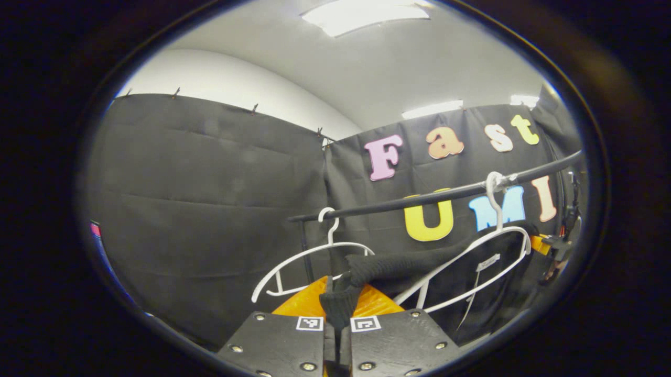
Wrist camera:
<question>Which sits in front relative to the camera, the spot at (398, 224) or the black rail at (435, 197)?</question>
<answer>The black rail at (435, 197).</answer>
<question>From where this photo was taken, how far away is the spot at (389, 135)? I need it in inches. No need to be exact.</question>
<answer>44 in.</answer>
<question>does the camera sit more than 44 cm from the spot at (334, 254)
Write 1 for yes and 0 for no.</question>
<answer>1</answer>
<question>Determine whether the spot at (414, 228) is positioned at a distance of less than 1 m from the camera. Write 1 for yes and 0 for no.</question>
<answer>1</answer>
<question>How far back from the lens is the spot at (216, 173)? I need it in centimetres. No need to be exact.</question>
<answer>67 cm.</answer>
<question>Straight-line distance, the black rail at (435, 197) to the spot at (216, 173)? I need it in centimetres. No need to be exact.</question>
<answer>87 cm.</answer>
